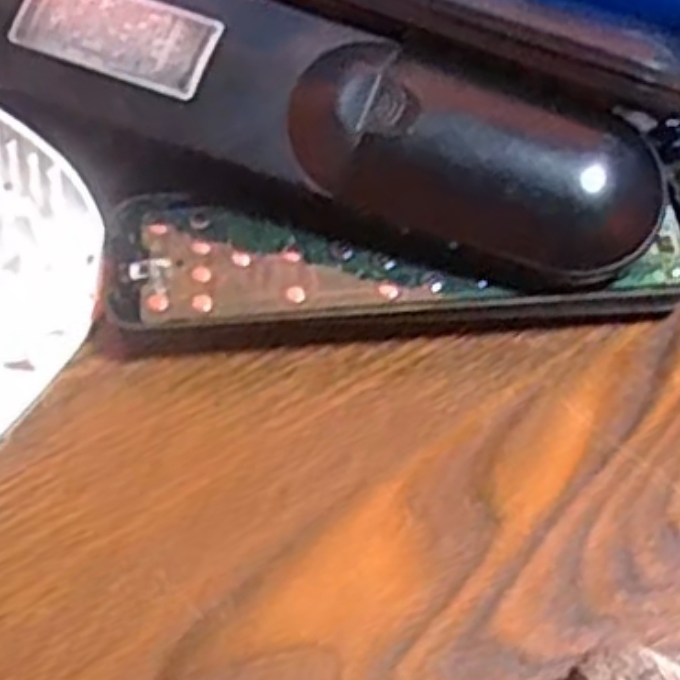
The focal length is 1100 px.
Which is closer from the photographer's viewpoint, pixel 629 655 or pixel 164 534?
pixel 629 655

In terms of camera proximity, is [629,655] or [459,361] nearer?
[629,655]

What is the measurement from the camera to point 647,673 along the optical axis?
0.771 feet

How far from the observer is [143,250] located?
0.293m

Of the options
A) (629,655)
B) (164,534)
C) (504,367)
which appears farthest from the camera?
(504,367)

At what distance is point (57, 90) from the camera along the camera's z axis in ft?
0.962

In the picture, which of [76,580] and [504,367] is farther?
[504,367]

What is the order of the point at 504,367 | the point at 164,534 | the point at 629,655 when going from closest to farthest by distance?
the point at 629,655, the point at 164,534, the point at 504,367

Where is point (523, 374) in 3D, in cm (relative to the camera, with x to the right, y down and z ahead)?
(4.8, 0.9, 28.9)

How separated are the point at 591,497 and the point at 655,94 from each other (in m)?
0.106

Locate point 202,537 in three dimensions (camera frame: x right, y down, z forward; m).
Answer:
(-0.033, 0.047, 0.262)

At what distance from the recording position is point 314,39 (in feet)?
0.964

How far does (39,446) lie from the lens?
0.276m

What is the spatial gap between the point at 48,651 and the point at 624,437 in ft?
0.484

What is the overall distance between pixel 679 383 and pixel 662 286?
0.026 m

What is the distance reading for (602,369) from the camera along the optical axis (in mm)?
289

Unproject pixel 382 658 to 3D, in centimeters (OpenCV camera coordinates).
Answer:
(0.9, 7.1, 24.5)

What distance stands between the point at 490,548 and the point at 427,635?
26mm

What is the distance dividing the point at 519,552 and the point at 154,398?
100 mm

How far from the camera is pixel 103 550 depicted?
26.1 cm

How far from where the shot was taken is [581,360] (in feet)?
0.954

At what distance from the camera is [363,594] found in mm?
254

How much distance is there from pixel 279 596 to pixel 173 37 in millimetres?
147
